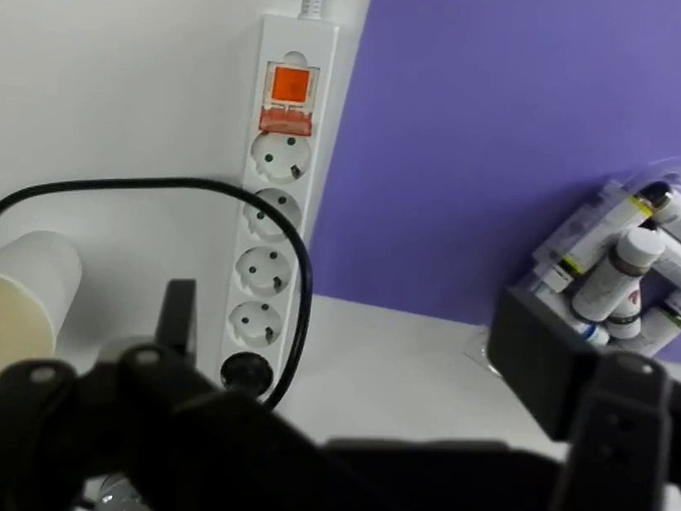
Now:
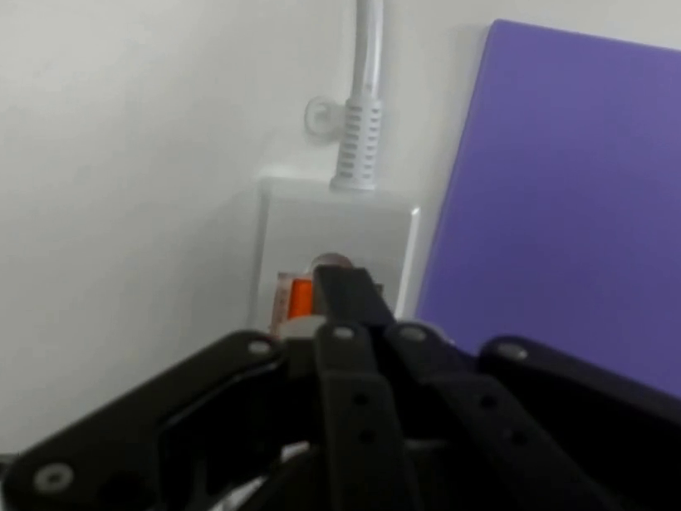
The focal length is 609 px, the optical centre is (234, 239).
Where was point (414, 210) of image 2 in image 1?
[336, 29]
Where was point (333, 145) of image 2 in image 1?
out of view
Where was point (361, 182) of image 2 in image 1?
[313, 15]
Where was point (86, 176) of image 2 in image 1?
[166, 15]
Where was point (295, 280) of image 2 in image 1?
[276, 67]
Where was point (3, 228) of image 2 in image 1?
[121, 46]
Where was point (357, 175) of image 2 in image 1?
[310, 11]
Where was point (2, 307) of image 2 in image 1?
[120, 91]
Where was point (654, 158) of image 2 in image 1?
[475, 2]
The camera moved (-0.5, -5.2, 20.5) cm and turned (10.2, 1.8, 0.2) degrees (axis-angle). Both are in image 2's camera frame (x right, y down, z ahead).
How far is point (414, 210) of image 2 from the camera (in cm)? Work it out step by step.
Match in image 1: (336, 29)
Lens distortion: small
Without the rotation = (336, 29) rotated by (-10.2, -1.8, -0.2) degrees = (312, 145)
Parallax in x = 312 - 414 = -102 px
Pixels from centre = 312 - 234 = 78 px
Depth = (focal length * move right - pixels from centre * move ahead) / parallax = (609 * (-0.5) - 78 * 20.5) / (-102) = (-304.5 - 1599) / (-102) = -1903.5 / (-102) = 18.7 cm
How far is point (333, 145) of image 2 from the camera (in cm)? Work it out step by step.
Match in image 1: out of view, so can't triangulate
Depth: about 21.7 cm
